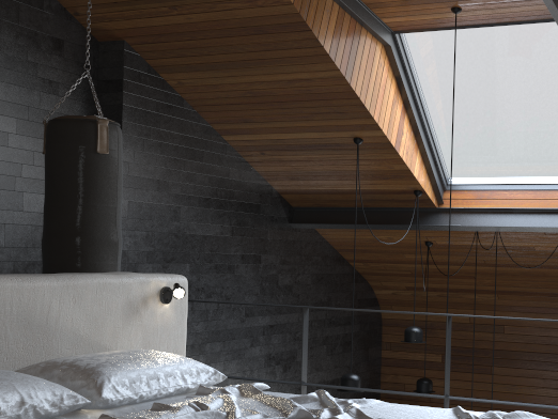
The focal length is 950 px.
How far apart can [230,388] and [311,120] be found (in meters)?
3.42

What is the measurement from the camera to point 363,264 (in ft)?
31.6

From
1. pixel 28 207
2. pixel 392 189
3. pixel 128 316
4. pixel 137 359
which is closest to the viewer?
pixel 137 359

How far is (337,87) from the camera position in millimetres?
6462

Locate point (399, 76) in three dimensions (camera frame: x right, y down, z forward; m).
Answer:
(0.90, -0.99, 7.08)

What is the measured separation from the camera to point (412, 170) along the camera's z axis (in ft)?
24.3

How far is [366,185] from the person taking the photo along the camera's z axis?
7835 mm

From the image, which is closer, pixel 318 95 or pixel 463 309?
pixel 318 95

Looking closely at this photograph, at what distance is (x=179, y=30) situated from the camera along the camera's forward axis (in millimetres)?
6246

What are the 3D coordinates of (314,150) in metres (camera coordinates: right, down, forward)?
(0.28, -0.46, 7.43)

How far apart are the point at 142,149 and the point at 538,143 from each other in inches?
120

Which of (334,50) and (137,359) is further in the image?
(334,50)

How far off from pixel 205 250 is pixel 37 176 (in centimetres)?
168

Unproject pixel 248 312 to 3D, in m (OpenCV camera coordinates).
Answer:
(-0.25, 0.86, 7.93)

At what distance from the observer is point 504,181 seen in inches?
306

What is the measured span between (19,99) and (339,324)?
4542 mm

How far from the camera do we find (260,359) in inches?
319

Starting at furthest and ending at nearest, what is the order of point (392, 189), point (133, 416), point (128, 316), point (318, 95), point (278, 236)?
point (278, 236)
point (392, 189)
point (318, 95)
point (128, 316)
point (133, 416)

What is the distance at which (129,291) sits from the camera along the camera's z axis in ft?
14.4

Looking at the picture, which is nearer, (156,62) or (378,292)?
(156,62)

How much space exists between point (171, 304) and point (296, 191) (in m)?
3.72

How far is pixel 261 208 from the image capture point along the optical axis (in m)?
8.12

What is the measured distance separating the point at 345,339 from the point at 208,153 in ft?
10.1
